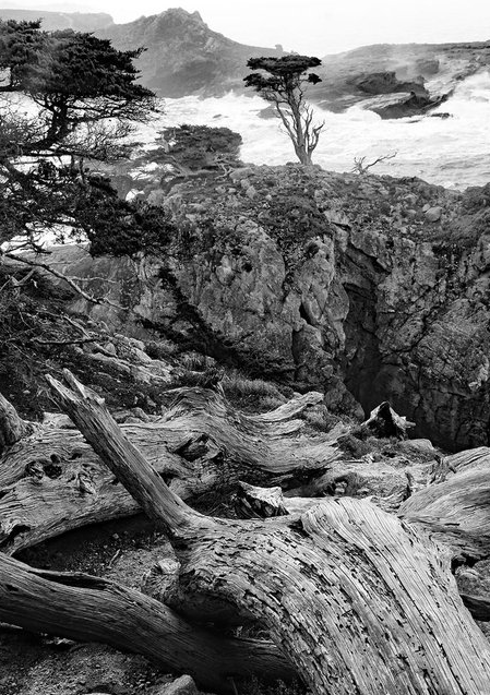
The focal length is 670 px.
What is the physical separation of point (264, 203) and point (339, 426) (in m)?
17.3

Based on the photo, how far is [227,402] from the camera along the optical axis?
6.76 m

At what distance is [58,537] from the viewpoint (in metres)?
5.56

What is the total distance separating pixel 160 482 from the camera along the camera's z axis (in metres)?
4.20

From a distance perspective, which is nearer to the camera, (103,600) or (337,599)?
(337,599)

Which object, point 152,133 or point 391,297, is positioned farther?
point 152,133

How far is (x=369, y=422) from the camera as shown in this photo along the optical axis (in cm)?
1156

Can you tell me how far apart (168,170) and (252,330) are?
14768 millimetres

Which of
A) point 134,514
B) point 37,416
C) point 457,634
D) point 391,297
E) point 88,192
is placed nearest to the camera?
point 457,634

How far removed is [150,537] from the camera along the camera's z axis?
602 cm

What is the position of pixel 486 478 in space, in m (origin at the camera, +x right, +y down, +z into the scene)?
(1.43, 0.78, 3.92)

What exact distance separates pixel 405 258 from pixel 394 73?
99.3 ft

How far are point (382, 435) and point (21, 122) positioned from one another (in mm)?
8130

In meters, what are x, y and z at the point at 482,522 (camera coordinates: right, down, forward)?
(1.34, 0.98, 3.70)

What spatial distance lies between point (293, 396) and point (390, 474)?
542 cm

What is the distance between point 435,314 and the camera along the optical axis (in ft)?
77.8

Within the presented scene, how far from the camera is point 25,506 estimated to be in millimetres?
5346

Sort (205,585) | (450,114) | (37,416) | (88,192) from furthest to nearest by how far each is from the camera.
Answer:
(450,114)
(88,192)
(37,416)
(205,585)

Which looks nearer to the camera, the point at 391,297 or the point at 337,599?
the point at 337,599

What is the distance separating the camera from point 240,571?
3.49 meters

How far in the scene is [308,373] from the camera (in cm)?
2220

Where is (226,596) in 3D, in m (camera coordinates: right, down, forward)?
(-0.10, 1.31, 3.49)

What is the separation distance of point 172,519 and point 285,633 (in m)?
1.28
